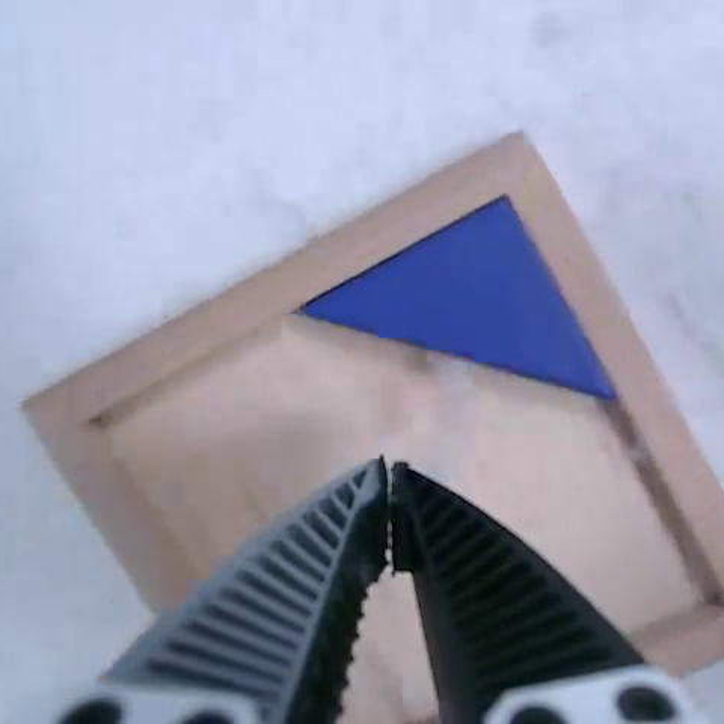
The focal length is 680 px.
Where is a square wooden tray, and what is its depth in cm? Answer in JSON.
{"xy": [637, 379], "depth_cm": 13.9}
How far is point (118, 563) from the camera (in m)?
0.151
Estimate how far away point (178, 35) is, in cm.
13.7
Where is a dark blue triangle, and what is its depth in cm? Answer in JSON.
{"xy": [472, 294], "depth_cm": 13.6}
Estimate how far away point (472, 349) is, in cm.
13.8
